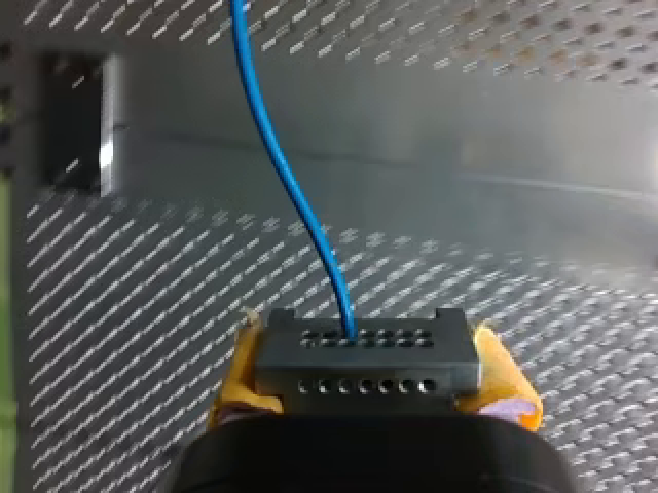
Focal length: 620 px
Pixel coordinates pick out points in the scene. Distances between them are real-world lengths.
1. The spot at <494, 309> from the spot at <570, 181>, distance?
My estimate is 4.1 inches.
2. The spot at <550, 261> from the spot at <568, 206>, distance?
My estimate is 1.6 inches.
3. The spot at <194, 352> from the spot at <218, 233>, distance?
My estimate is 4.0 inches.
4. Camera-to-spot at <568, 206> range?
It's 16.6 inches away.
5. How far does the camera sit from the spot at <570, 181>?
Depth: 16.4 inches.
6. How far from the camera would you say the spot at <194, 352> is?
Somewhere near 19.7 inches.
